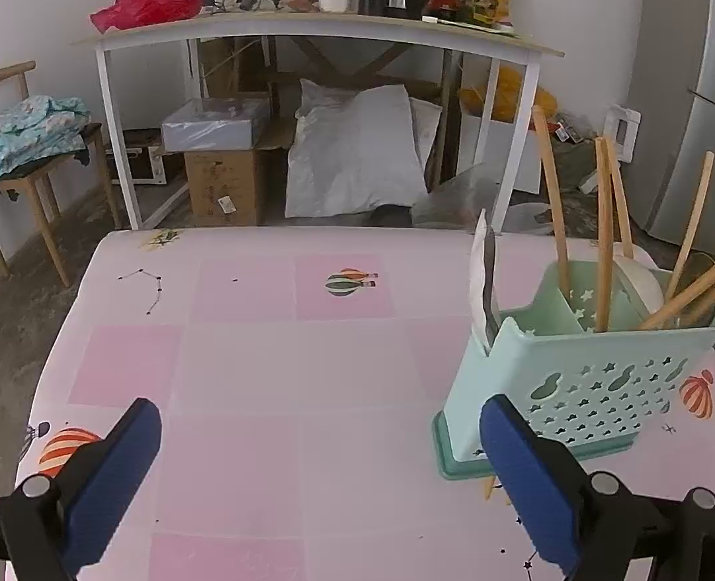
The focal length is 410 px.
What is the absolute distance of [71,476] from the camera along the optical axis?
0.063m

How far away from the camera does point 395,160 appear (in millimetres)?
1409

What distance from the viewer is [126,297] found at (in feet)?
1.187

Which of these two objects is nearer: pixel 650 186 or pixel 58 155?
pixel 58 155

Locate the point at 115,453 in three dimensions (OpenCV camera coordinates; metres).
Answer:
(-0.055, 0.038, 0.076)

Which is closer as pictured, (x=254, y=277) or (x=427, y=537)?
(x=427, y=537)

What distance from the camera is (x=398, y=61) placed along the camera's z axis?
161.8cm

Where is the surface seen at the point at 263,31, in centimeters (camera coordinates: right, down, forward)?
(-19.5, -57.5, 75.0)

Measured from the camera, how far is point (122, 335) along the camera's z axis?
0.325 m

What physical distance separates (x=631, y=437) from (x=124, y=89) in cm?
210.4

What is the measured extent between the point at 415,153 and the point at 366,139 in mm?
189

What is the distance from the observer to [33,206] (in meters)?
0.850

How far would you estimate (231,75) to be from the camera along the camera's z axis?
1471mm

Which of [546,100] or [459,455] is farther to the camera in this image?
[546,100]

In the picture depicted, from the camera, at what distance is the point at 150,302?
14.20 inches

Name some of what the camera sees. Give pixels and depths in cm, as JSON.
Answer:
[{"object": "pink checked cloth", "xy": [254, 466], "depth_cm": 25.2}, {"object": "knife", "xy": [487, 280], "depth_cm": 18.4}, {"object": "mint-green utensil holder", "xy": [578, 380], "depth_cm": 19.6}]

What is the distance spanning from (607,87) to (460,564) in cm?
232.9

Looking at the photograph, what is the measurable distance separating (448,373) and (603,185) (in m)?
0.224
